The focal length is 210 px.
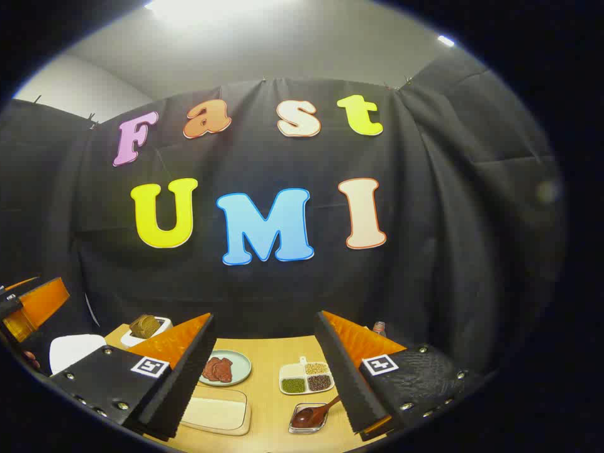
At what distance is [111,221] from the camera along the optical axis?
58.5cm

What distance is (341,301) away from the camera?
2.557 feet

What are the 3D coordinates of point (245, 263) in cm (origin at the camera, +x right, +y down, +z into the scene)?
(-21.4, 16.3, 73.9)

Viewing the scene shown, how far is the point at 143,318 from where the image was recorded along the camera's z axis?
0.444 m

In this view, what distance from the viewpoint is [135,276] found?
0.633 m

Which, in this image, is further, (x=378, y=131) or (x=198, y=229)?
(x=378, y=131)

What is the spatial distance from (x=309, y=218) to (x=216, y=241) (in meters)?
0.374

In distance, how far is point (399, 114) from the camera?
85.5cm

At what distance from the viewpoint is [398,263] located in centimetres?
80.2

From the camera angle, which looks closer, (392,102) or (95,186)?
(95,186)

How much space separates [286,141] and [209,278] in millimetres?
714

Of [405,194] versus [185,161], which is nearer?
[185,161]

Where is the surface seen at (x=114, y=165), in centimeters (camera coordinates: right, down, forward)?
(-84.5, -34.0, 59.5)

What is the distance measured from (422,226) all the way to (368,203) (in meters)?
0.283

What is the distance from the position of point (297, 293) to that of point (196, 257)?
432mm

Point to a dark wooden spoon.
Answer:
(314, 413)

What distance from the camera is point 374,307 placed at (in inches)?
31.37

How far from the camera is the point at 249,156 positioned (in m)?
0.755
